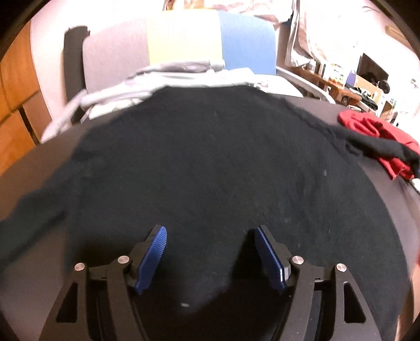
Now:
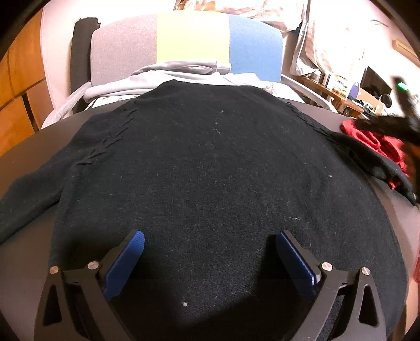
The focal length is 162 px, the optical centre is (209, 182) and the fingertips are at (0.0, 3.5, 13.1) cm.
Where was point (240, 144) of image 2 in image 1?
[234, 146]
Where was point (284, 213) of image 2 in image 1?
[275, 214]
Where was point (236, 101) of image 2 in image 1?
[229, 102]
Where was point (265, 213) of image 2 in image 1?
[256, 214]
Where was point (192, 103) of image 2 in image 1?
[184, 109]
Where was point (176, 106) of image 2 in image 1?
[170, 112]
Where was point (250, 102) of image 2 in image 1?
[243, 101]
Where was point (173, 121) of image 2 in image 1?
[169, 127]
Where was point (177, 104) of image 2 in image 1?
[171, 110]
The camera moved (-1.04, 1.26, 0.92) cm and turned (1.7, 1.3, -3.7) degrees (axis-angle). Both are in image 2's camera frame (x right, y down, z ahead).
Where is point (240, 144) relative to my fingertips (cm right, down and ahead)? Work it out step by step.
In image 1: (234, 146)
Lens distortion: too large to triangulate
Estimated depth ≈ 17.8 cm
Right of the camera ≈ 3.6 cm
Down from the camera ≈ -4.3 cm
Offset = (right, down, depth) - fingertips = (3.6, -4.3, 17.8) - (0.0, 3.5, 13.1) = (3.6, -7.8, 4.7) cm
If I closed now, would that point be between the fingertips? no
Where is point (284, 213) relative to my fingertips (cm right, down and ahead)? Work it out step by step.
In image 1: (275, 214)
Lens distortion: too large to triangulate
Estimated depth ≈ 12.8 cm
Right of the camera ≈ 6.5 cm
Down from the camera ≈ 2.7 cm
Offset = (right, down, depth) - fingertips = (6.5, 2.7, 12.8) - (0.0, 3.5, 13.1) = (6.5, -0.8, -0.3) cm
If I closed now, would that point be between the fingertips? no
